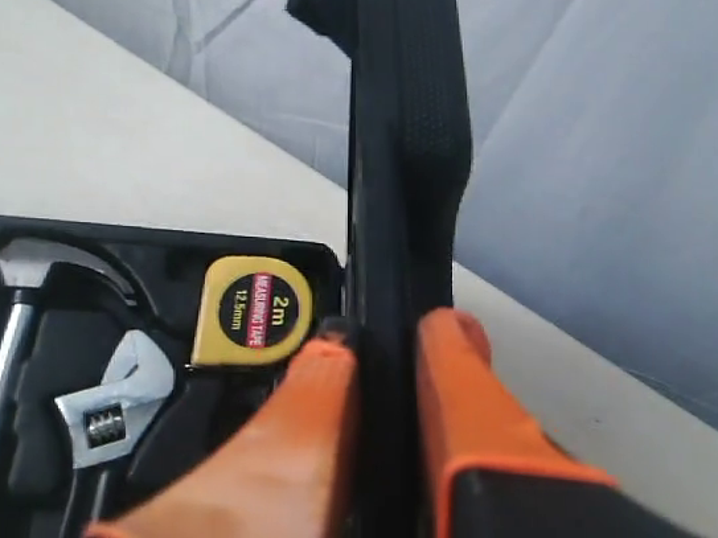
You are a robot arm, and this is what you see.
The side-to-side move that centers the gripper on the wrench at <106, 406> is 12.7 centimeters to the left.
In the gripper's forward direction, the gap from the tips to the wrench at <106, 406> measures 14.4 centimeters.
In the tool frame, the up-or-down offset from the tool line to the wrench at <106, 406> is 12.1 centimeters down.
